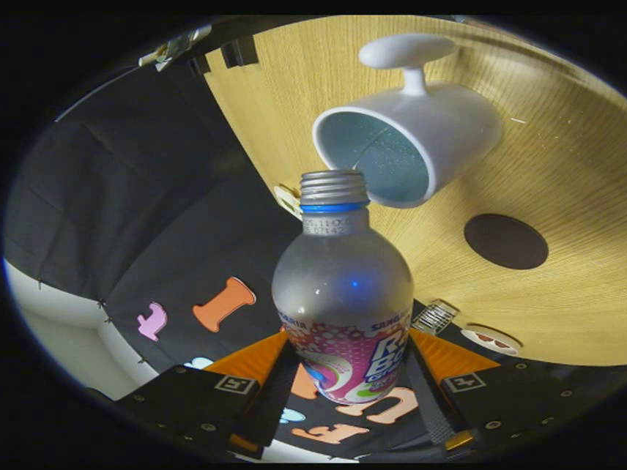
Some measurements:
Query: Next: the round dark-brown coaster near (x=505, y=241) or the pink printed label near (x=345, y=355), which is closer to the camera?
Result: pink printed label
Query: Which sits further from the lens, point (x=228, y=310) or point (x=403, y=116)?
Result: point (x=228, y=310)
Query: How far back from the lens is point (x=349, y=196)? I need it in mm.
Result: 87
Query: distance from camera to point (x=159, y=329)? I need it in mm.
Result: 590
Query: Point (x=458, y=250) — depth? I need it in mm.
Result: 214
